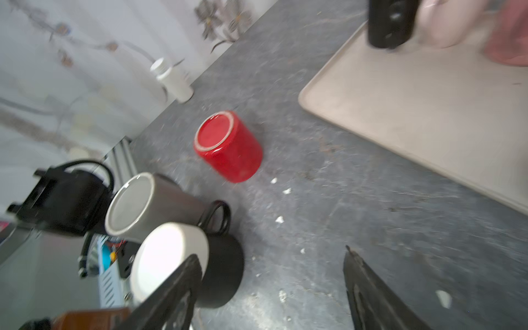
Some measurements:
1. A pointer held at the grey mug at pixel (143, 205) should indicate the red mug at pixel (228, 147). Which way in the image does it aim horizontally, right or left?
right
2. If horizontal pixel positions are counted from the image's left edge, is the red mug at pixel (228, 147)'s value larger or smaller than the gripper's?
smaller
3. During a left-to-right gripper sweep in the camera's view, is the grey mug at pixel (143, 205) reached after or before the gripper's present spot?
before
